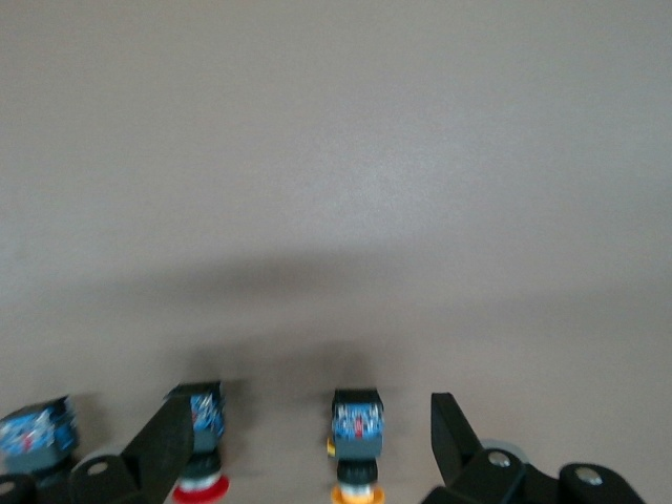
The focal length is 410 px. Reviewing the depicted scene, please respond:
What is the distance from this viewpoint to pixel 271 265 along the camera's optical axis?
297 millimetres

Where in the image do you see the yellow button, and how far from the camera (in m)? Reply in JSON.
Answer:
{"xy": [356, 440], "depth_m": 0.278}

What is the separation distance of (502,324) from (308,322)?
0.476 feet

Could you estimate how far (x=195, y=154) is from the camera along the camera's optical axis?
29.0 cm

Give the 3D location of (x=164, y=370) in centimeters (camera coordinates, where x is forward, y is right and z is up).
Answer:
(30.2, -13.0, -8.7)

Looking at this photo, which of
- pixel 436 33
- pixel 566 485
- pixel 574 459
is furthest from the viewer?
pixel 574 459

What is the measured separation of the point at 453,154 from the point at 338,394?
0.632 feet

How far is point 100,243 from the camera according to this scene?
0.964 ft

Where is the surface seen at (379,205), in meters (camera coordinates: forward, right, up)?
(0.295, 0.030, 0.035)

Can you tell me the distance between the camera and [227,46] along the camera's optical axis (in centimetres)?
28.4

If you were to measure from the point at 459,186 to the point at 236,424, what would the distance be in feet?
0.798

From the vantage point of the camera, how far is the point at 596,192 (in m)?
0.296

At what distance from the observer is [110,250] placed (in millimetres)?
294

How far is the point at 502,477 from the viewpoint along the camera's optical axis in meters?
0.097

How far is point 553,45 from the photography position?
0.941 ft

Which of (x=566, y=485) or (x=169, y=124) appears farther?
(x=169, y=124)

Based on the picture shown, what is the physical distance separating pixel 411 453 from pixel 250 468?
124 mm

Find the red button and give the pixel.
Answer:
(200, 452)
